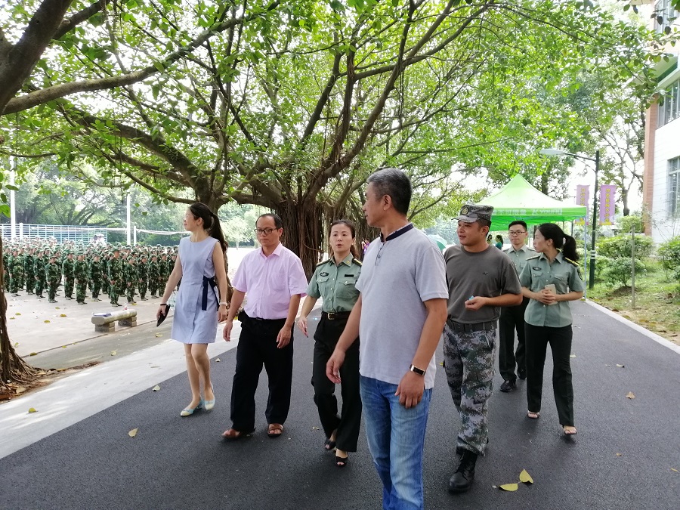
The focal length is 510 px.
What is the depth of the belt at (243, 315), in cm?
392.0
